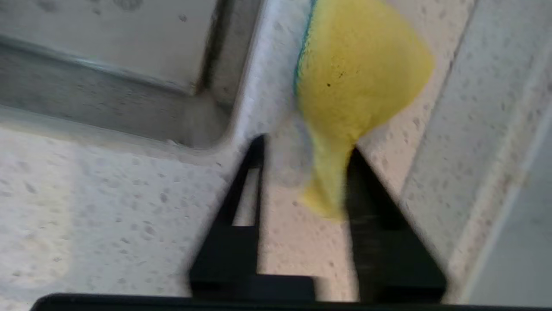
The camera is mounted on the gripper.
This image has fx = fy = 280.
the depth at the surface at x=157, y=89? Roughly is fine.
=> 12 inches.
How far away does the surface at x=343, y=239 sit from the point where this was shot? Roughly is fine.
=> 7 inches.
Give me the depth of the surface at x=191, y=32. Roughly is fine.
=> 12 inches.
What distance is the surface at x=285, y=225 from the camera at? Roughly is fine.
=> 6 inches.
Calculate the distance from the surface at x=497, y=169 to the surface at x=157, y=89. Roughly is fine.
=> 12 inches.
